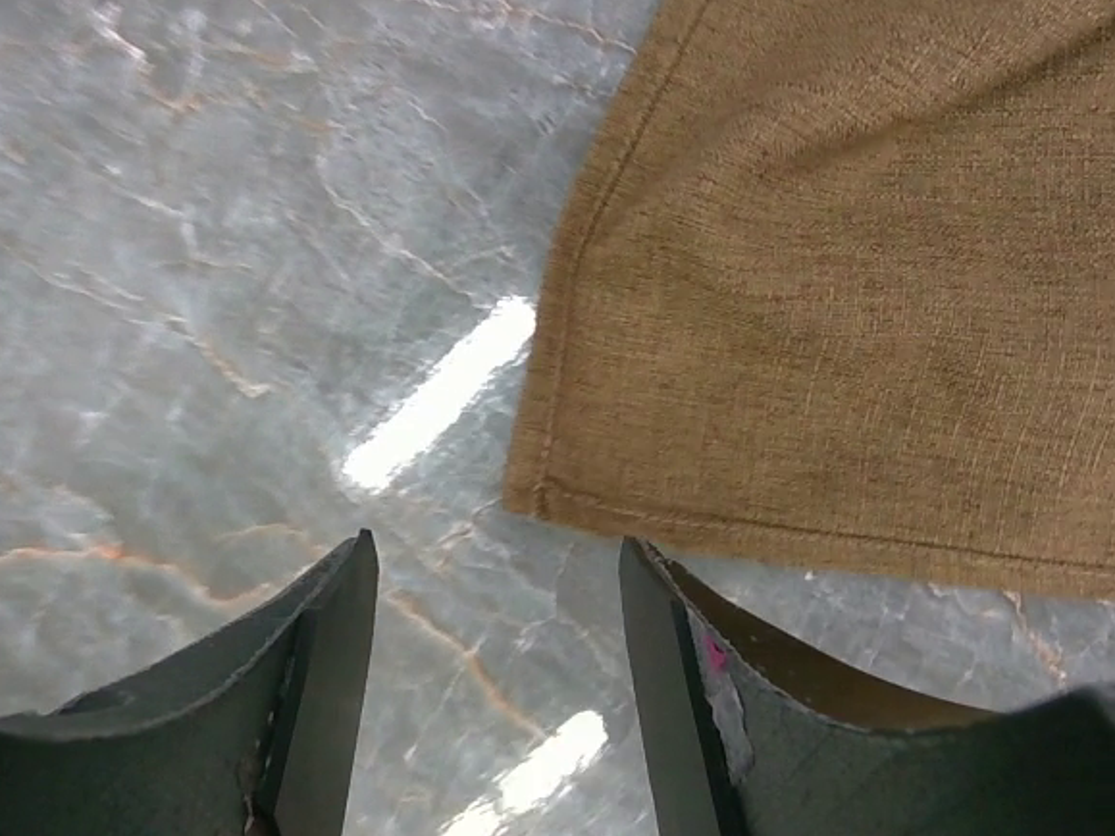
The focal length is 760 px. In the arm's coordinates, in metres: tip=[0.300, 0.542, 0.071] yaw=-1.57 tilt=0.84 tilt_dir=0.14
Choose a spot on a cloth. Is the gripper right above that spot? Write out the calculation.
Cloth: at (829, 345)
Where the gripper would land: (527, 524)
Offset right in the image: about 0.074 m
Offset up in the image: about 0.045 m
Image right, in the arm's axes = (cos(yaw), sin(yaw)) = (cos(-1.57), sin(-1.57)) = (0.001, -1.000)
Image up, in the arm's axes = (-sin(yaw), cos(yaw)) = (1.000, 0.001)
Move = offset right * image right + offset up * image up = 0.074 * (0.001, -1.000) + 0.045 * (1.000, 0.001) = (0.045, -0.074) m
New position = tip + move = (0.300, 0.542) + (0.045, -0.074) = (0.345, 0.468) m
Distance to move = sqrt(0.045^2 + (-0.074)^2) = 0.087 m
Lined up (within 0.02 m)? 0.087 >= 0.02, so no
